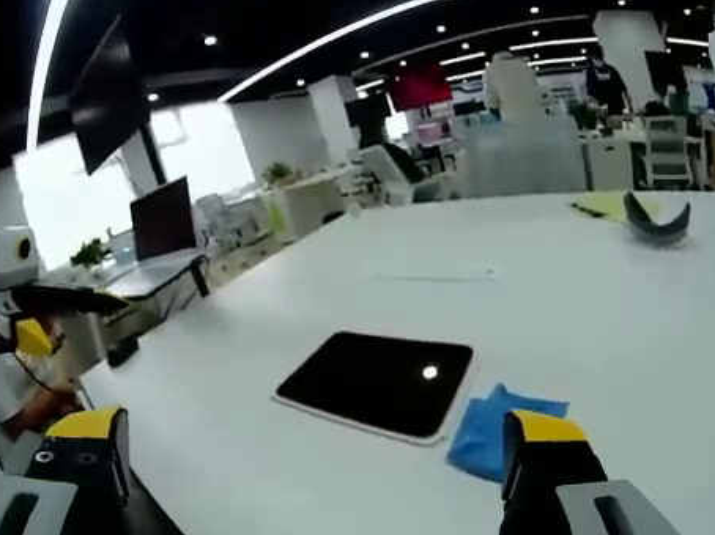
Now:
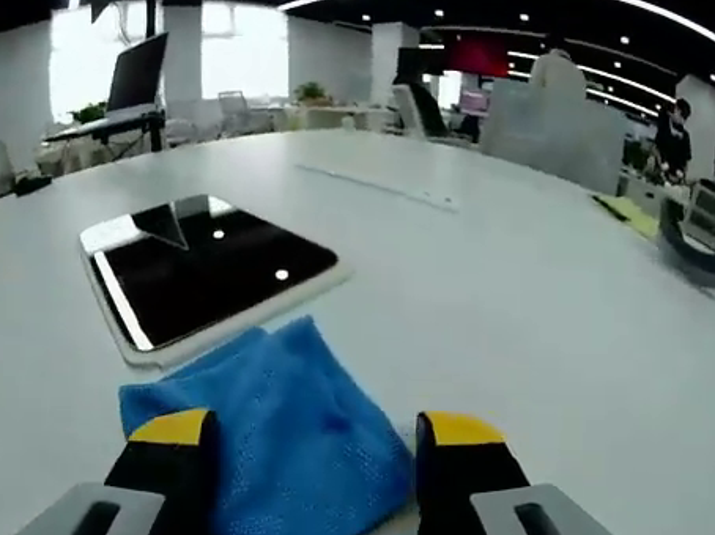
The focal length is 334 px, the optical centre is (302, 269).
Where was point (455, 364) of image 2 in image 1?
[551, 375]
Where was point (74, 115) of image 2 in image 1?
[73, 259]
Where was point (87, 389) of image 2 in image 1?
[416, 470]
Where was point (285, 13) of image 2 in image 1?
[227, 102]
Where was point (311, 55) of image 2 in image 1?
[262, 135]
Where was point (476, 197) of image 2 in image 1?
[502, 257]
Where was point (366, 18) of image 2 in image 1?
[300, 82]
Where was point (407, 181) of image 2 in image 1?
[452, 264]
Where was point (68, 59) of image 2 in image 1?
[42, 201]
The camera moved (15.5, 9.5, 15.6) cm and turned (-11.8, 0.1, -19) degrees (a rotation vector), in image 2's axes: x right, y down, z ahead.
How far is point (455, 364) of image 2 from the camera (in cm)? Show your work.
Same point in image 1: (551, 375)
Lens distortion: too large to triangulate
Depth ≈ 15.5 cm
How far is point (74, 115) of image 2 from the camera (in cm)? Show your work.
Same point in image 1: (73, 259)
Lens distortion: too large to triangulate
Depth ≈ 216.6 cm
